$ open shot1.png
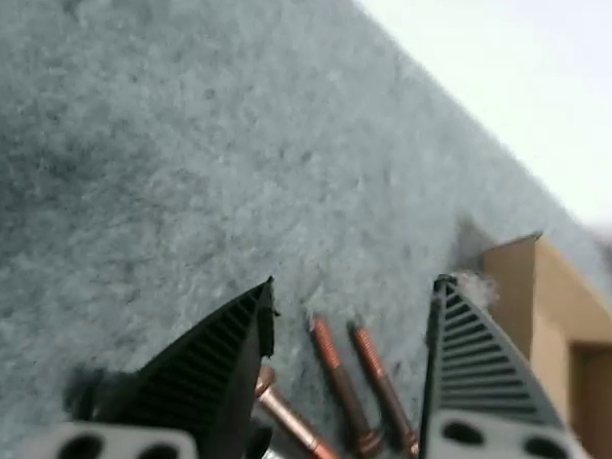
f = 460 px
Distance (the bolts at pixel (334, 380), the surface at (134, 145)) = 152 mm
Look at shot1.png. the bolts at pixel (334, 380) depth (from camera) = 236 mm
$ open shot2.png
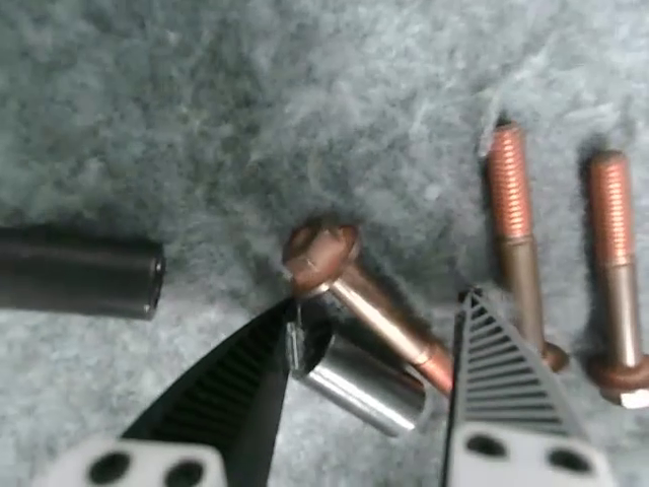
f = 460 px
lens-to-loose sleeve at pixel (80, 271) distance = 101 mm
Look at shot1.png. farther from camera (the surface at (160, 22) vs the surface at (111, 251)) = the surface at (160, 22)
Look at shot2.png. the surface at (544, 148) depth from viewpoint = 121 mm
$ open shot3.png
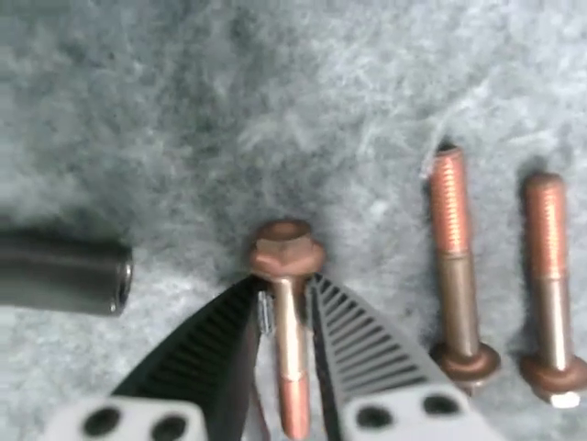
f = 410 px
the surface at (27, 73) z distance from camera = 98 mm
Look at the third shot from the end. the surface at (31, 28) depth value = 211 mm
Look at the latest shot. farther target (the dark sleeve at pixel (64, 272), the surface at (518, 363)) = the surface at (518, 363)
